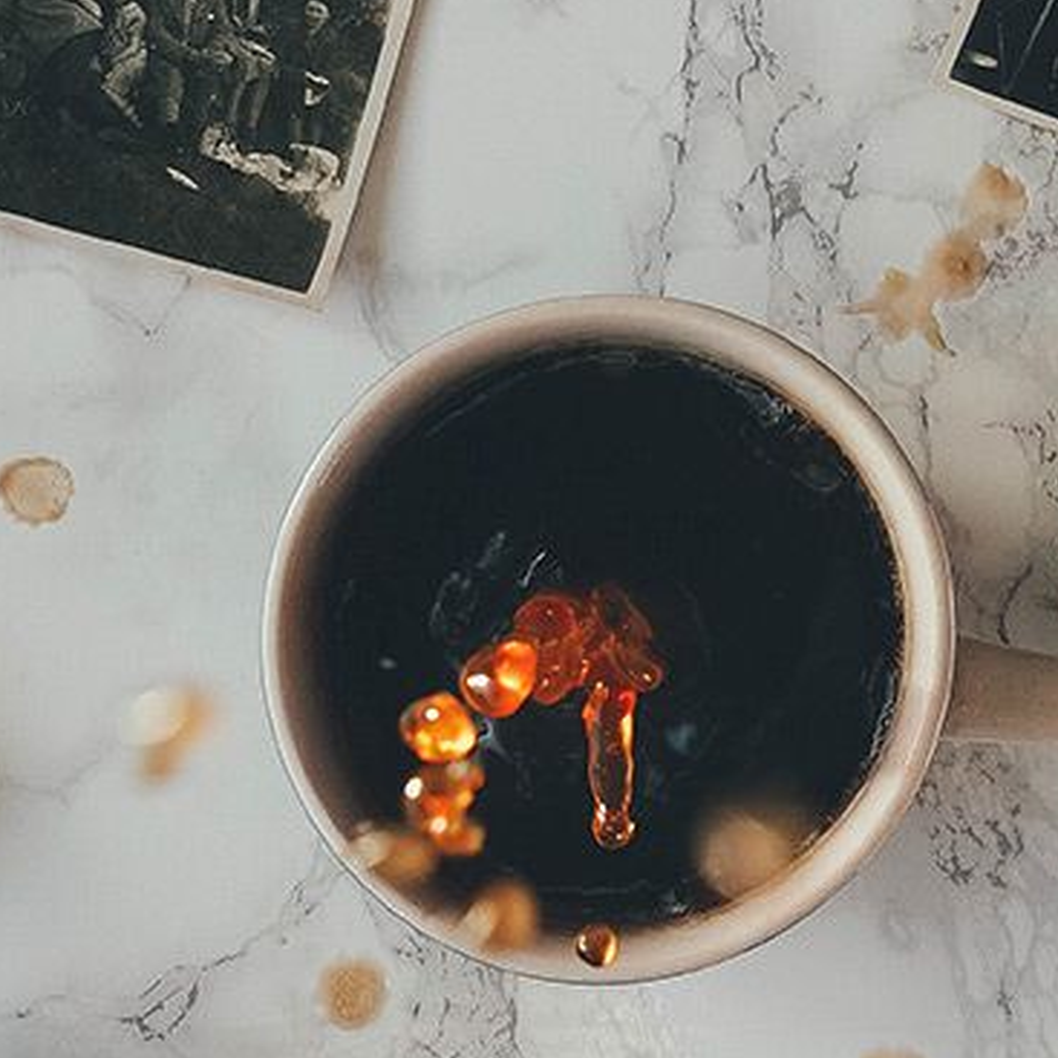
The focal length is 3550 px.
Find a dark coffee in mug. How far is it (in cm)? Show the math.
Location: (676, 554)
Edge pixels: (387, 439), (848, 797)
Size in pixels = √((848 - 387)² + (797 - 439)²) = 584 px
True size ≈ 7.9 cm
Distance = focal length · true size / size in pixels = 3550 · 7.9 / 584 = 48.0 cm
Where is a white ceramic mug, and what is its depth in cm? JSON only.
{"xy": [921, 661], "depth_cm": 45.9}
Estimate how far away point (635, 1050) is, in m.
0.522
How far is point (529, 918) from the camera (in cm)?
46.8
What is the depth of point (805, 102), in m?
0.520
